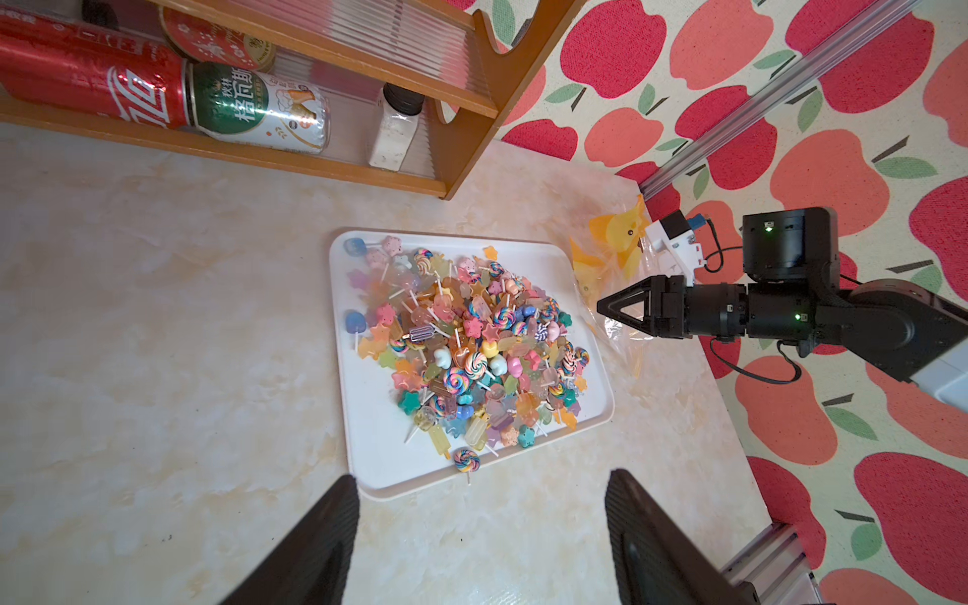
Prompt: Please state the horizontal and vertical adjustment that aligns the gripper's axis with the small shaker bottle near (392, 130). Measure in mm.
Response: Shift 96 mm left and 72 mm up.

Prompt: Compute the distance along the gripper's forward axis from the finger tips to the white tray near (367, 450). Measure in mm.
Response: Estimated 167 mm.

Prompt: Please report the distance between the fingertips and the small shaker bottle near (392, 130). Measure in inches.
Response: 14.9 in in a straight line.

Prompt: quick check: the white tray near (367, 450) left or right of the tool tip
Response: Should be left.

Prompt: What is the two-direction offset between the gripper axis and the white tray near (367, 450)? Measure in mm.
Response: It's 107 mm left and 184 mm down in the gripper's frame.

